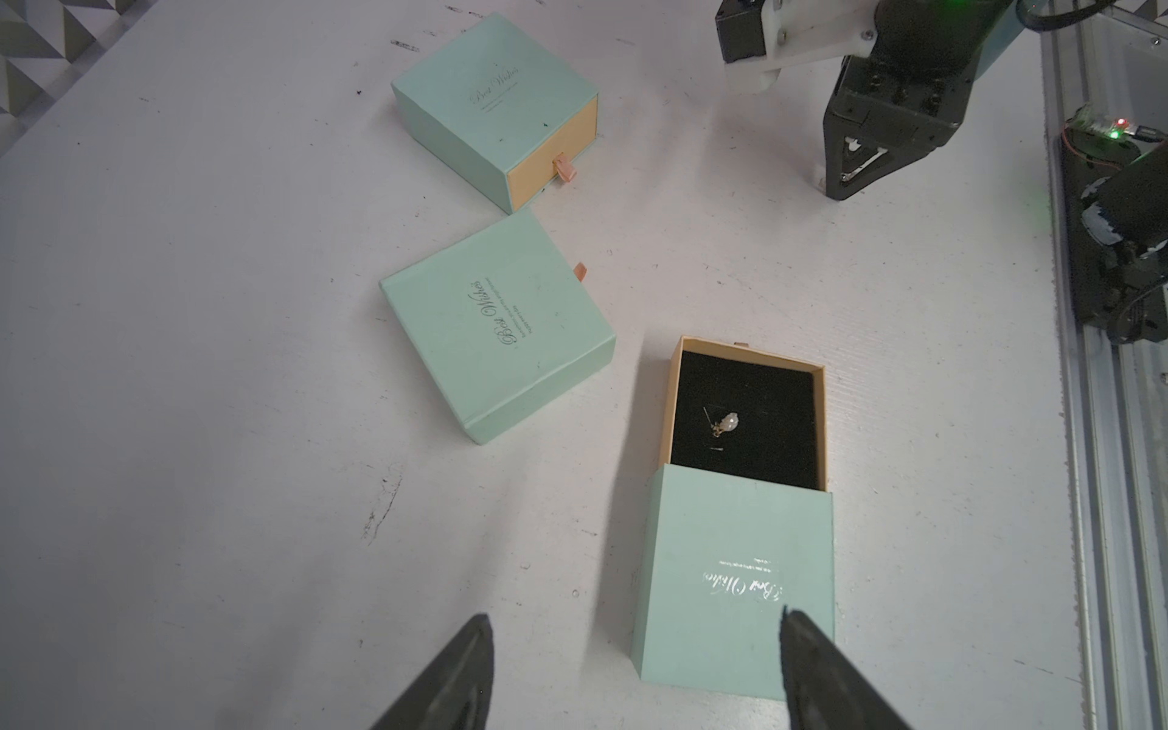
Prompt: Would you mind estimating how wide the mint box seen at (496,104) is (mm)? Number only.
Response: 95

